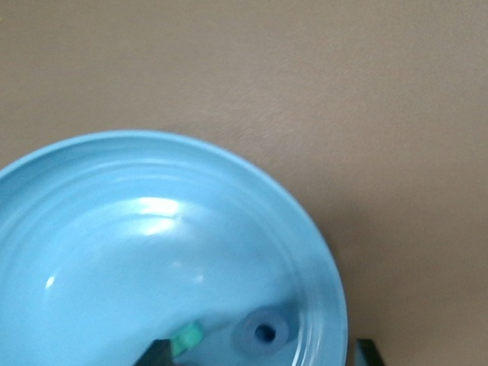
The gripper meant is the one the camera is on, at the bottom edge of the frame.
**Question:** what in-plane offset gets the end effector aligned with the blue plate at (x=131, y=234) in the wrist cam view
(A) 70 millimeters to the right, 50 millimeters down
(B) 70 millimeters to the left, 50 millimeters up
(C) 70 millimeters to the right, 50 millimeters up
(D) 70 millimeters to the left, 50 millimeters down
**Answer:** (B) 70 millimeters to the left, 50 millimeters up

**Question:** How far does the hand need to go straight ahead to be even with the blue plate?
**Answer:** 23 millimeters

